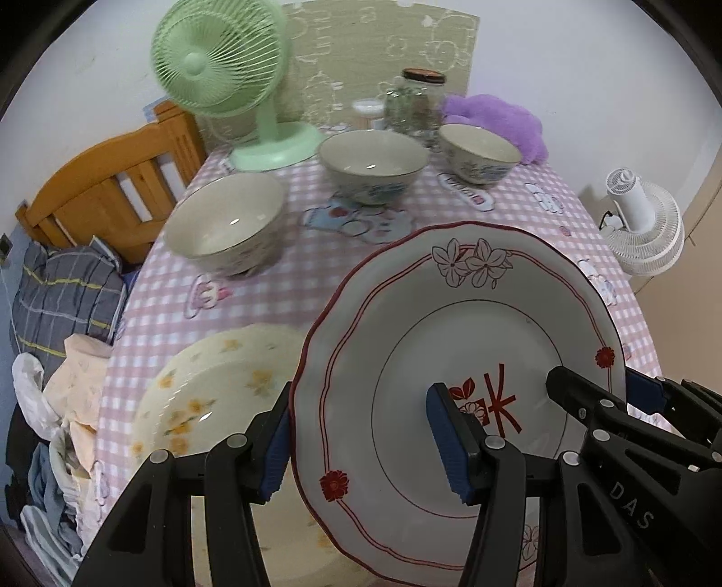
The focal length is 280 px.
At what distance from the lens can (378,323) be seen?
4.63 inches

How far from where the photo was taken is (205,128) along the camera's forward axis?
0.422 meters

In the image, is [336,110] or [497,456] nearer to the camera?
[497,456]

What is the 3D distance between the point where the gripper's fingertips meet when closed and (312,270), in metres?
0.171

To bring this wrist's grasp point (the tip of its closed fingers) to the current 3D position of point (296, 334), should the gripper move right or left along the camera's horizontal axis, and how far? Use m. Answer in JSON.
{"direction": "left", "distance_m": 0.048}

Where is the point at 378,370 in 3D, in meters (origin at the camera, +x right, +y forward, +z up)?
(0.006, 0.120, -0.024)

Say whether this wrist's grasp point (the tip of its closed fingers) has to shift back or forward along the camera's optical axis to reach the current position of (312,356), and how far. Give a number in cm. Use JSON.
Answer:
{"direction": "back", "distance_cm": 2.8}

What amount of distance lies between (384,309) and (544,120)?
2.154 ft

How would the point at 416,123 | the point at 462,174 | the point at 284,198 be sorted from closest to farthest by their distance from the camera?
1. the point at 284,198
2. the point at 462,174
3. the point at 416,123

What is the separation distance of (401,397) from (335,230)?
0.747 feet

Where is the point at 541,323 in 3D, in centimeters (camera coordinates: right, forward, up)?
(9.6, 12.8, -0.4)

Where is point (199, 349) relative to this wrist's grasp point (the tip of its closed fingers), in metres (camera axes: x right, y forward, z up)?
(-0.123, 0.051, 0.010)

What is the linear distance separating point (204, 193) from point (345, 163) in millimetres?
170

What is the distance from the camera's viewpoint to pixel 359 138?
30.3cm

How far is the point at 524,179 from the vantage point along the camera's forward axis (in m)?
0.389

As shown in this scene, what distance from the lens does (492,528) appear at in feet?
0.144

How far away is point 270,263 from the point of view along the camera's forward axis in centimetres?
27.6

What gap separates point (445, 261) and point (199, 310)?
0.789 feet

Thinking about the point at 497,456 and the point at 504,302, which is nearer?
the point at 497,456

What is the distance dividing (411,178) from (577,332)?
0.219 m

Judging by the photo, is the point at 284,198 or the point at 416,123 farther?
the point at 416,123

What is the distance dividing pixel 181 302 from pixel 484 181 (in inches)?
16.15

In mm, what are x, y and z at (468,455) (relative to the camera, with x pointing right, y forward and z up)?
(31, 71, -41)

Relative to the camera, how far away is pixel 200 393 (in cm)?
17.7

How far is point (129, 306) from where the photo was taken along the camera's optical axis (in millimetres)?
246

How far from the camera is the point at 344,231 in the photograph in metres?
0.300

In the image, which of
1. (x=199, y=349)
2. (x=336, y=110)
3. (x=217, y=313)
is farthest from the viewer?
(x=336, y=110)
